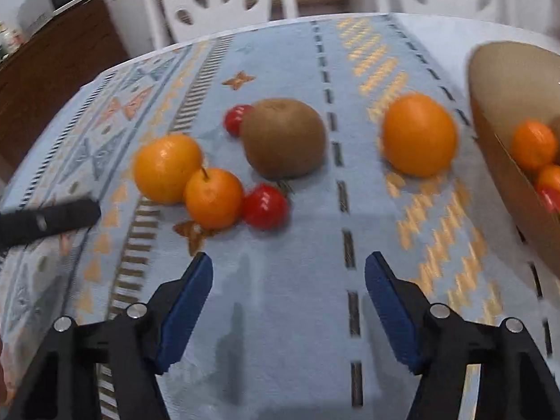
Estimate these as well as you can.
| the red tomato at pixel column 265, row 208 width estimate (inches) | 1.1 |
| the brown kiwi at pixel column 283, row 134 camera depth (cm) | 16.8 |
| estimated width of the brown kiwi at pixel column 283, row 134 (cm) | 5.7 |
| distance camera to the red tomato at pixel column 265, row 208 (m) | 0.165 |
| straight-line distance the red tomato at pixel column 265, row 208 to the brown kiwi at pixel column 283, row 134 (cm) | 4.7 |
